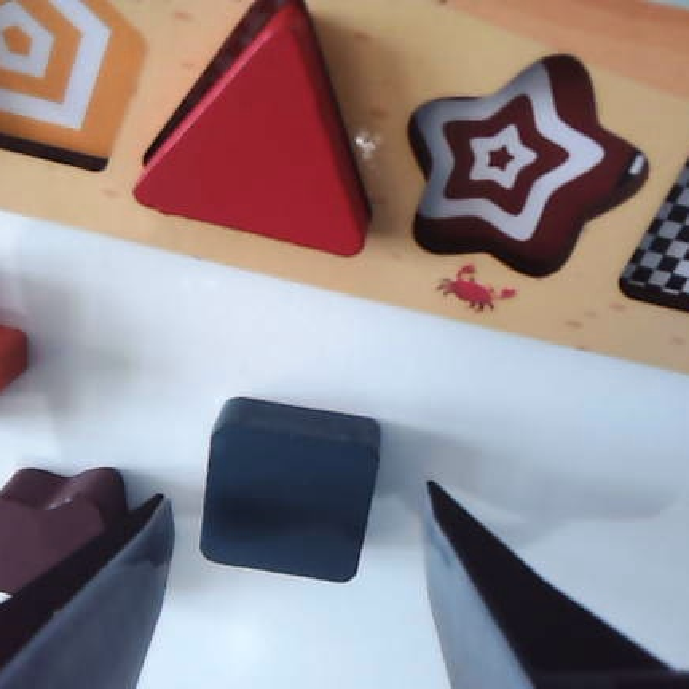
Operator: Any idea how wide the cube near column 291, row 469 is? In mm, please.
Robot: 31
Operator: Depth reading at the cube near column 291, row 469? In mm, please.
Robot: 135
